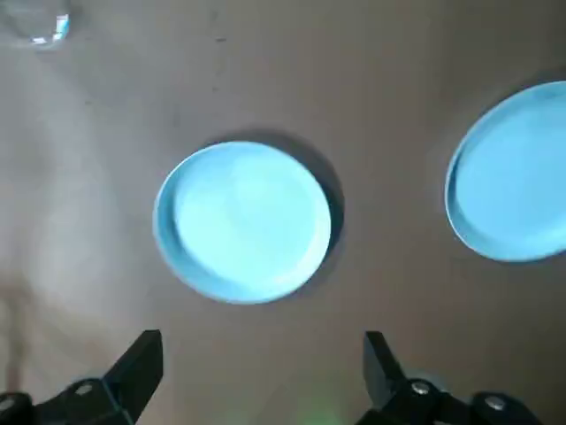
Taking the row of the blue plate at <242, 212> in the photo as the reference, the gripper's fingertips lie below it.
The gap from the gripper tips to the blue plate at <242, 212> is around 22 centimeters.
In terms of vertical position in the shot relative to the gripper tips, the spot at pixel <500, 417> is further down.
